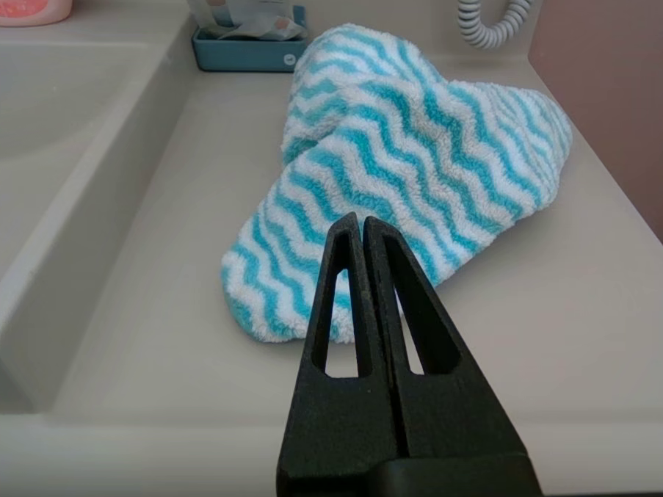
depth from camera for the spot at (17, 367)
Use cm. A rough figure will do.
22 centimetres
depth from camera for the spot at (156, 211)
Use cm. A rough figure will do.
34 centimetres
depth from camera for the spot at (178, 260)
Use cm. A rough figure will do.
31 centimetres
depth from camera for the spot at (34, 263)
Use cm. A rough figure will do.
24 centimetres
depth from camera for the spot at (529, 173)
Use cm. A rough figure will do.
28 centimetres
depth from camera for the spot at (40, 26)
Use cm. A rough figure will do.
43 centimetres
